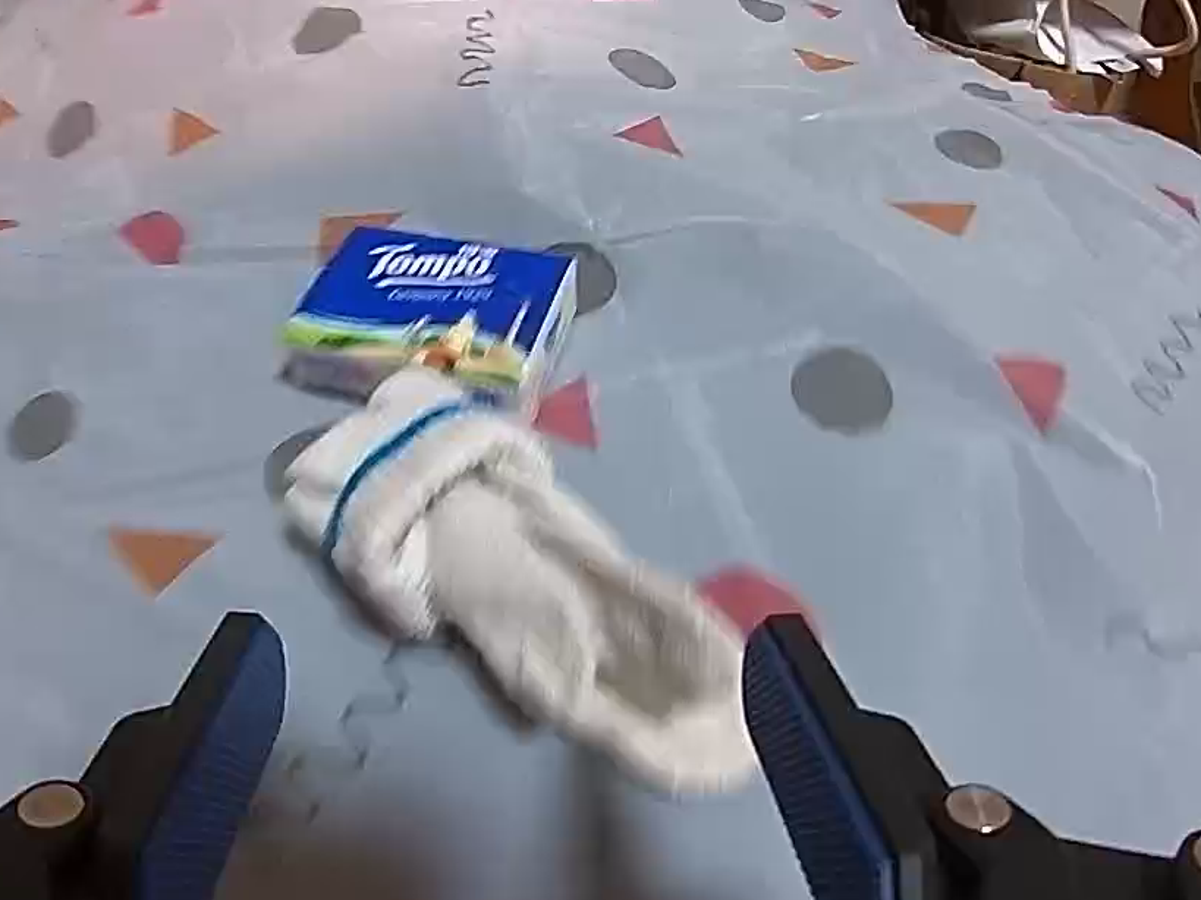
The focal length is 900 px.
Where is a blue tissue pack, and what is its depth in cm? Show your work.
Pixel: (437, 310)
Endpoints: (295, 302), (561, 341)
Apparent span = sqrt((561 - 295)^2 + (341 - 302)^2) = 269 px
Physical span ≈ 8.0 cm
Distance from the camera = focal length * physical span / apparent span = 900 * 8.0 / 269 = 26.8 cm
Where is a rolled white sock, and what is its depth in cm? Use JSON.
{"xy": [518, 566], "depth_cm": 18.4}
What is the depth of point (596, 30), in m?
0.387
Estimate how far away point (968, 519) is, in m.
0.219
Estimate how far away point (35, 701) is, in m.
0.202
